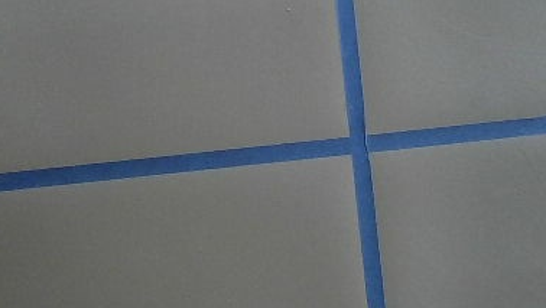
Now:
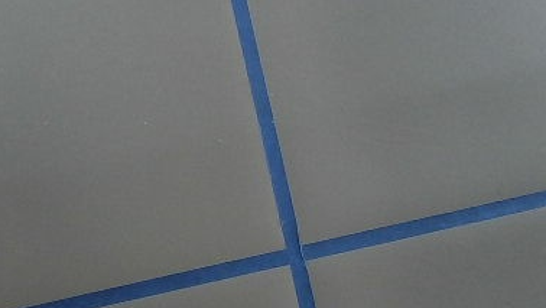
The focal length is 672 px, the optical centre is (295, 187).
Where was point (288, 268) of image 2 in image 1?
[349, 158]
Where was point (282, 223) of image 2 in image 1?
[348, 108]
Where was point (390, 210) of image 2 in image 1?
[468, 108]
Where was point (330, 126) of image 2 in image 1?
[413, 7]
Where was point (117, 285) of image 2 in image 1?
[162, 155]
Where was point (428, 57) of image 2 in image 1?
out of view
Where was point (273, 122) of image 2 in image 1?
out of view
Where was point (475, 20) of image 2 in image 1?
out of view
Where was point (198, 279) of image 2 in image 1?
[250, 159]
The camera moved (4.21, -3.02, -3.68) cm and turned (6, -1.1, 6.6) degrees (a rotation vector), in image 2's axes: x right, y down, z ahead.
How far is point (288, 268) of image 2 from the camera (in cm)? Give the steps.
In image 1: (349, 158)
Lens distortion: small
Without the rotation = (349, 158) rotated by (-6, 1.1, -6.6) degrees = (362, 222)
Shift in x = 362 - 288 = 74 px
Pixels from centre = 362 - 295 = 67 px
Depth = (focal length · move right - pixels from centre · move ahead) / shift = (672 · 4.21 - 67 · (-3.68)) / 74 = (2829.12 - (-246.56)) / 74 = 3075.68 / 74 = 41.6 cm
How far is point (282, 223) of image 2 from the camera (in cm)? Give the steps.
In image 1: (348, 108)
Lens distortion: small
Without the rotation = (348, 108) rotated by (-6, 1.1, -6.6) degrees = (355, 172)
Shift in x = 355 - 282 = 73 px
Pixels from centre = 355 - 295 = 60 px
Depth = (focal length · move right - pixels from centre · move ahead) / shift = (672 · 4.21 - 60 · (-3.68)) / 73 = (2829.12 - (-220.8)) / 73 = 3049.92 / 73 = 41.8 cm
